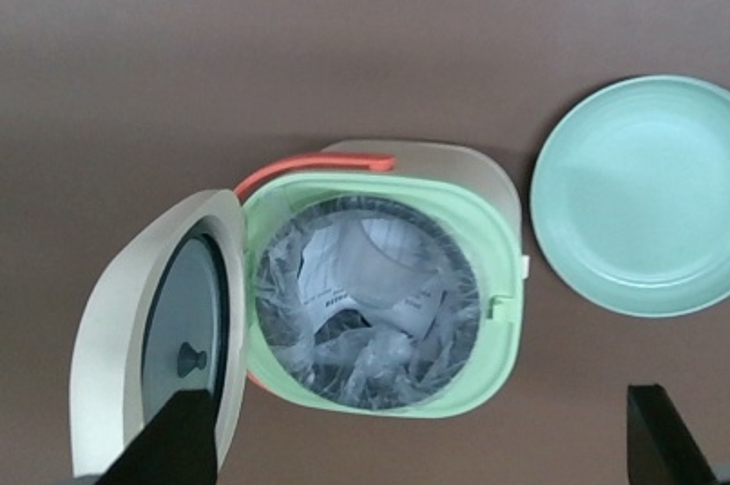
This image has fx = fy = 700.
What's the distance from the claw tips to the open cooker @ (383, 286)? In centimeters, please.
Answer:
~26.7 cm
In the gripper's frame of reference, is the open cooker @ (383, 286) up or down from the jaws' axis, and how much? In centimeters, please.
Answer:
down: 6.7 cm
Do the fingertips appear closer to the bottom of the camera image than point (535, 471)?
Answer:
no
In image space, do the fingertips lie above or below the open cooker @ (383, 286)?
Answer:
below
